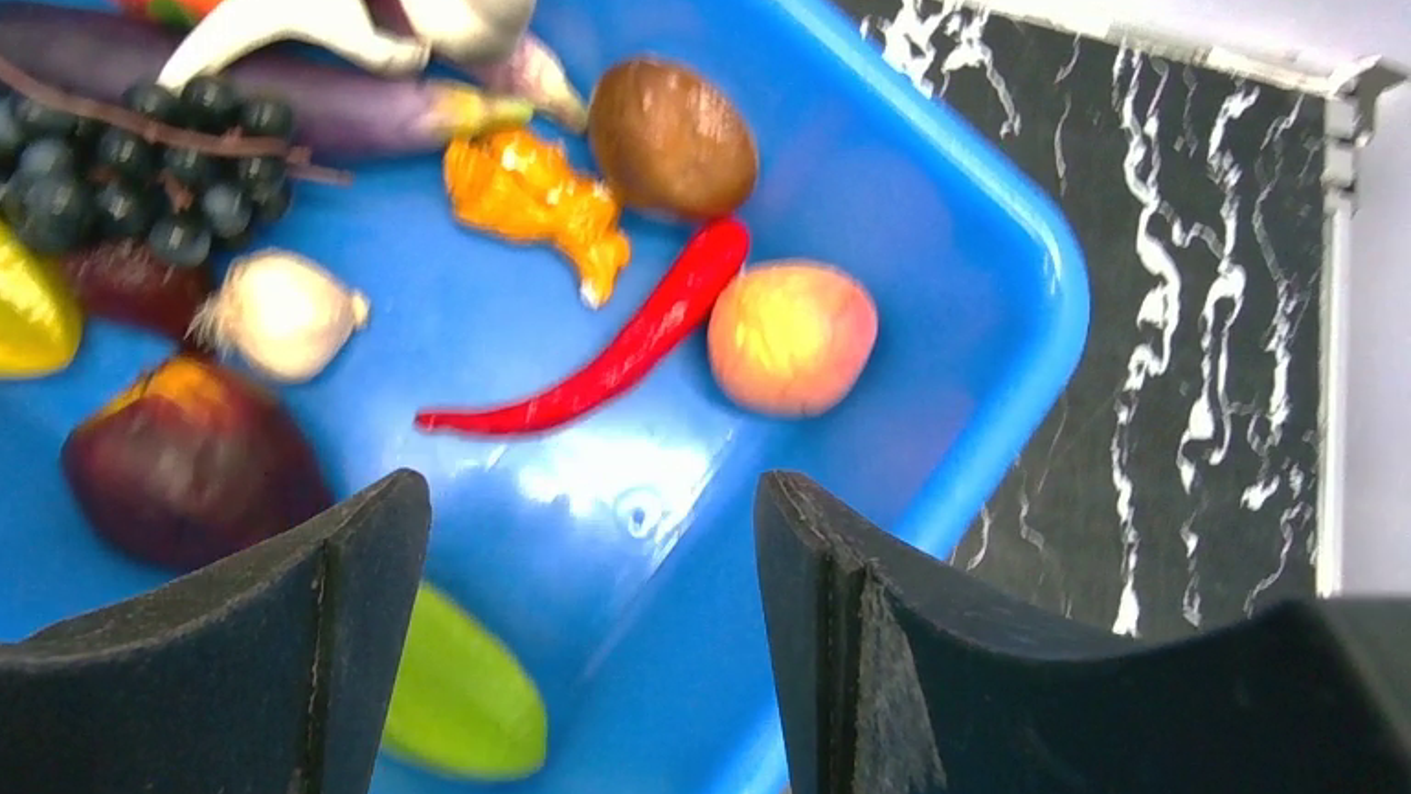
Measured side to side, is the orange-pink peach larger than 1 inch? True or false?
Answer: true
Using depth, how far is the orange-pink peach at (790, 324) from the blue bin at (590, 526)? A rough figure will do. Reply in plain English.
Answer: 5 inches
I want to know how far the red chili is from the camera. A rough figure will do. Reply in plain English.
Answer: Looks like 13 inches.
